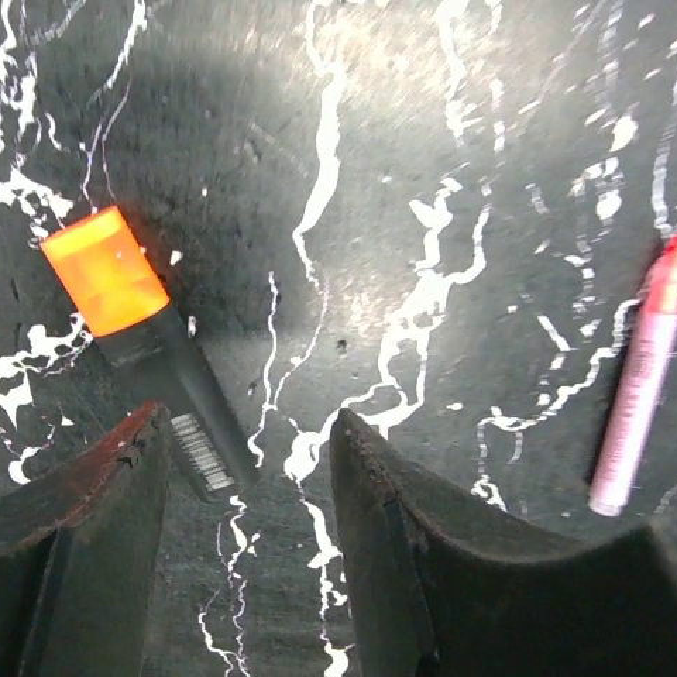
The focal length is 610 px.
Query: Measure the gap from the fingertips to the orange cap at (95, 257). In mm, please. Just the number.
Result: 67
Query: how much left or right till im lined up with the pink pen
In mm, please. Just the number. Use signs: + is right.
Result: +135
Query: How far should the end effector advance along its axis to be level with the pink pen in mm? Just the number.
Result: 48
